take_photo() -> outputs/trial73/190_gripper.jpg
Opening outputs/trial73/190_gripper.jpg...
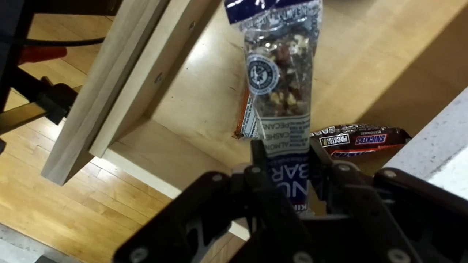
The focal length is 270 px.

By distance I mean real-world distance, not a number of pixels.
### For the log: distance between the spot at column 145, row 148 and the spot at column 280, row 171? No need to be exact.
Straight line: 16 centimeters.

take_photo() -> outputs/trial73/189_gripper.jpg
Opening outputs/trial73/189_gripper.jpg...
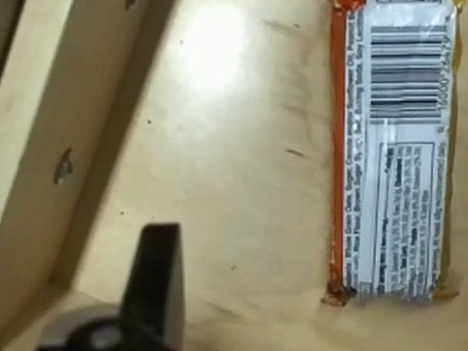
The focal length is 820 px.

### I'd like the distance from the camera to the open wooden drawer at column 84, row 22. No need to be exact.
Roughly 22 centimeters from the viewpoint.

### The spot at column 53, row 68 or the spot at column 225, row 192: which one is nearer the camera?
The spot at column 53, row 68 is closer.

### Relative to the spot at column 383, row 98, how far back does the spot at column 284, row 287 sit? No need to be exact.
The spot at column 284, row 287 sits 5 centimeters further back.

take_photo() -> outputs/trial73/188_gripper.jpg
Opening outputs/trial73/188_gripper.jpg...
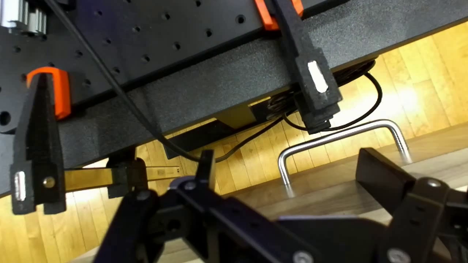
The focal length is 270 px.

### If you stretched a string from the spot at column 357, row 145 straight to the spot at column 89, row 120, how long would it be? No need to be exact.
I'd say 88 centimeters.

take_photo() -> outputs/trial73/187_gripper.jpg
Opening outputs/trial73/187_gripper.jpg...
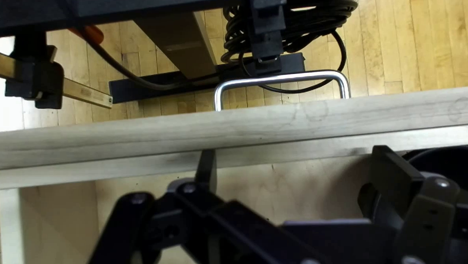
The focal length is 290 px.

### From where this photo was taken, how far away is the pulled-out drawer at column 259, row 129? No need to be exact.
15 centimeters or so.

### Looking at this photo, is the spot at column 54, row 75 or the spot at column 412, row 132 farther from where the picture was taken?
the spot at column 54, row 75

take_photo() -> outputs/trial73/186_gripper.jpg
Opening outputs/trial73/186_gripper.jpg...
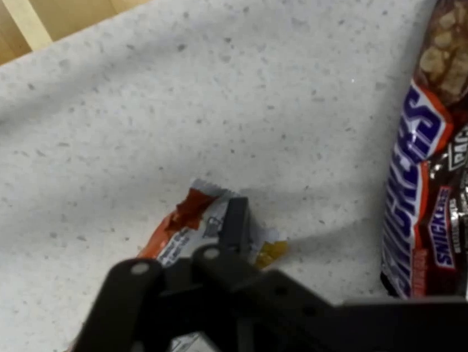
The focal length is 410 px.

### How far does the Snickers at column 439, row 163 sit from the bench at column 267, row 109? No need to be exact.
The distance is about 6 centimeters.

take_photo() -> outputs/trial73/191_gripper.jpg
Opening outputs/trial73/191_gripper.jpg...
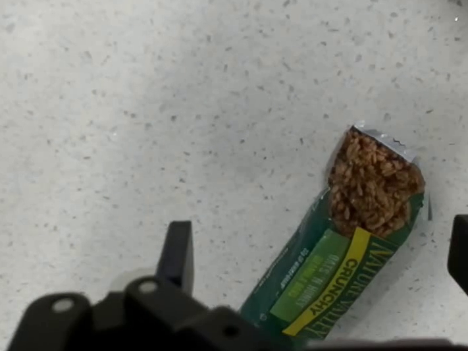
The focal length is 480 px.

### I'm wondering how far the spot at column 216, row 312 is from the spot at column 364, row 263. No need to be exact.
About 14 centimeters apart.

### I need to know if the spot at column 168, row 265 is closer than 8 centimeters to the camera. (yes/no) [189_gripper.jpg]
No.

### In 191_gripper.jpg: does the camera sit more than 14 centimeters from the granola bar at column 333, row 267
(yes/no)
Yes.

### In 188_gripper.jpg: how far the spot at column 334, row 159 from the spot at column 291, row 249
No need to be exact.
Approximately 91 centimeters.

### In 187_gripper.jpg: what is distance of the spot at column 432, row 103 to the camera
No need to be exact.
It's roughly 15 centimeters from the lens.

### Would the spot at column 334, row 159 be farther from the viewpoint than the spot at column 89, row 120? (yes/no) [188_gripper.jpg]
Yes.

